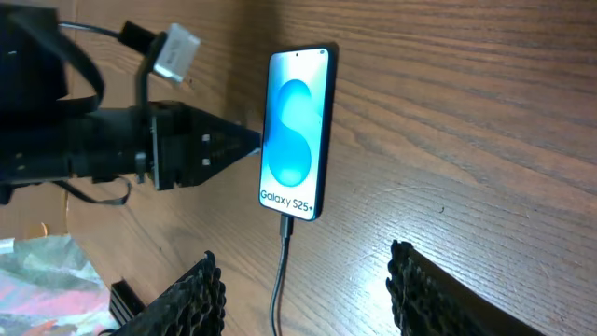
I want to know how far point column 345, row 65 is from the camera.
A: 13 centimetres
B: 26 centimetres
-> B
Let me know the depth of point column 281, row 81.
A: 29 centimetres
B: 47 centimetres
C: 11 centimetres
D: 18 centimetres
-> A
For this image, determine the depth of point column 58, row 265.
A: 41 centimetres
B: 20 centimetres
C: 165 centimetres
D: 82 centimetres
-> D
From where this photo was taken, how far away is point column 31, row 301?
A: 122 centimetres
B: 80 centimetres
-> B
